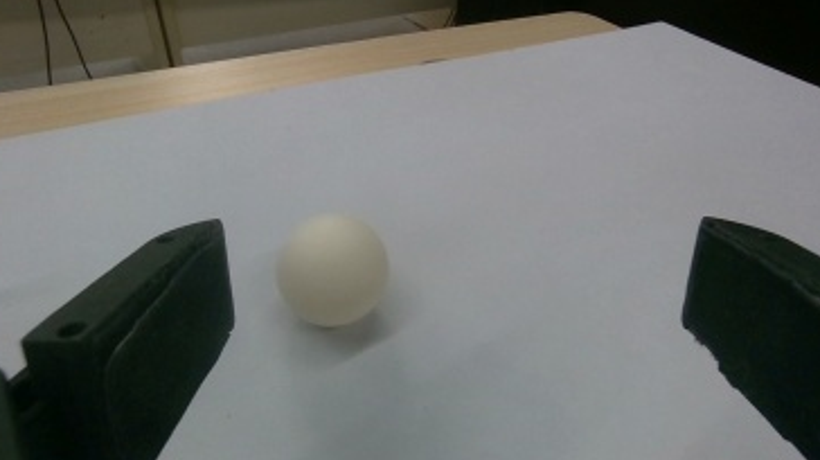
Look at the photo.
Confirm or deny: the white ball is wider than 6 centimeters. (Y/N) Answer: N
